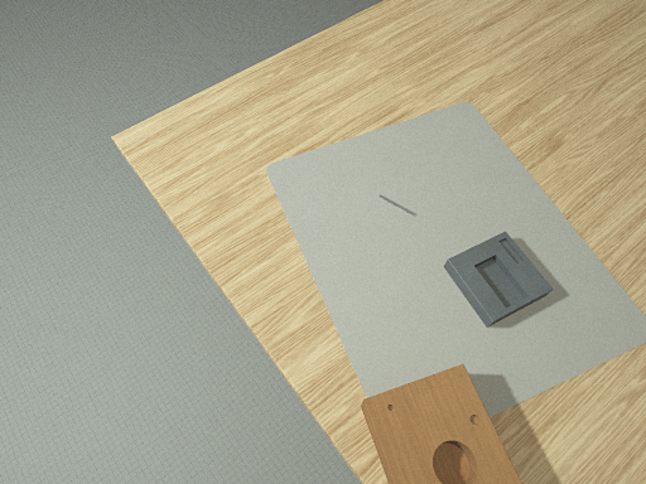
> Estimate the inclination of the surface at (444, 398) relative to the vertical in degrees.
90°
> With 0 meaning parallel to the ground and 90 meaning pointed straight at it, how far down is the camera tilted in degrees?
61°
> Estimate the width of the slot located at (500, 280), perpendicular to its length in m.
0.031 m
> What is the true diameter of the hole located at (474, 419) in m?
0.009 m
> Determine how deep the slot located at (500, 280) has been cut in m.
0.010 m
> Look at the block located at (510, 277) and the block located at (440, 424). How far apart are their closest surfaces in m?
0.067 m
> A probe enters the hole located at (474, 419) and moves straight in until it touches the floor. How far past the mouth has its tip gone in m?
0.003 m
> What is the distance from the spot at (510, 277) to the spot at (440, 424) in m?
0.195 m
